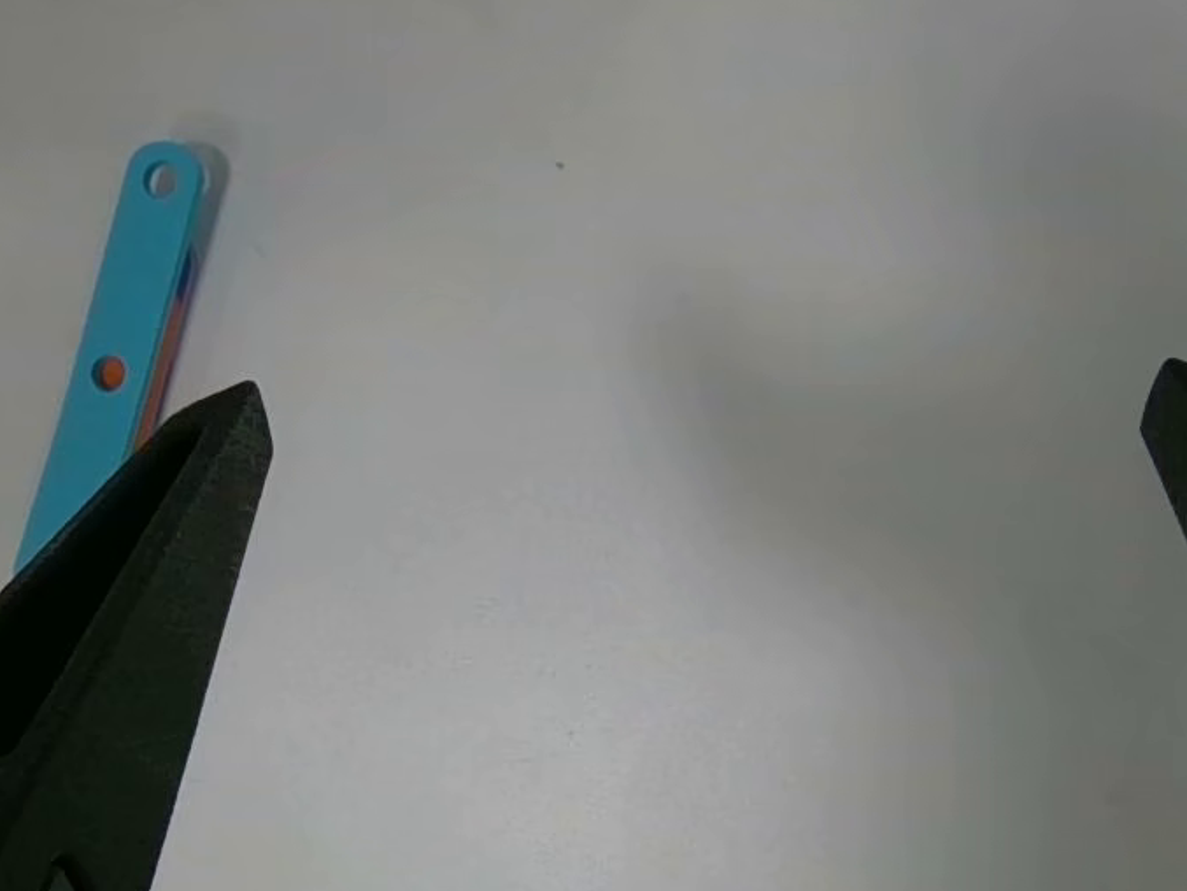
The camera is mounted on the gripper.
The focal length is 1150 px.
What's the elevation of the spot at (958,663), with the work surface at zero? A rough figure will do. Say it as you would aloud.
Zero millimetres
